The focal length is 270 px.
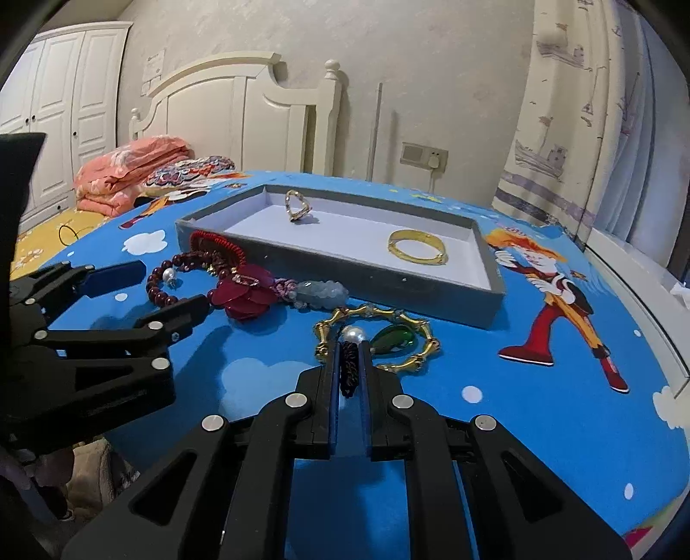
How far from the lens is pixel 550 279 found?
26.2 cm

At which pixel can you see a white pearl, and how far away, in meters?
(352, 334), 0.150 meters

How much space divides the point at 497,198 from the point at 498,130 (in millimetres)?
334

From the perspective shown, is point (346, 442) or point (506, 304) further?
point (506, 304)

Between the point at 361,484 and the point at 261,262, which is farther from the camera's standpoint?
the point at 261,262

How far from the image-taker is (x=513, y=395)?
128mm

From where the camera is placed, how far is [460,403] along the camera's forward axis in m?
0.12

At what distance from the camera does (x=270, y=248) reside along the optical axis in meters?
0.19

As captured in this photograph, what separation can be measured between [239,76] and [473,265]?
4.171 ft

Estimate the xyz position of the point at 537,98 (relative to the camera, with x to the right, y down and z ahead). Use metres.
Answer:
(0.530, -0.521, 0.456)

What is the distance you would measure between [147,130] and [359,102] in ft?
4.64

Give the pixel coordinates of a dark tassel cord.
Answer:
[349,371]

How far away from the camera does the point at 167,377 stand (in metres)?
0.08

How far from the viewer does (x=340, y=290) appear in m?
0.17

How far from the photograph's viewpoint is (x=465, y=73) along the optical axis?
668mm

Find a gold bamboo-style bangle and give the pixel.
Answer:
(430,346)

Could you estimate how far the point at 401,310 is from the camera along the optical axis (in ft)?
0.62

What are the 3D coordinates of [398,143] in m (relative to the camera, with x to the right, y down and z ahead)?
(0.197, -0.538, 0.899)

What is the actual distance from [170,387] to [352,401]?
8.6 cm

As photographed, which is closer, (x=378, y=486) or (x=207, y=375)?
(x=378, y=486)
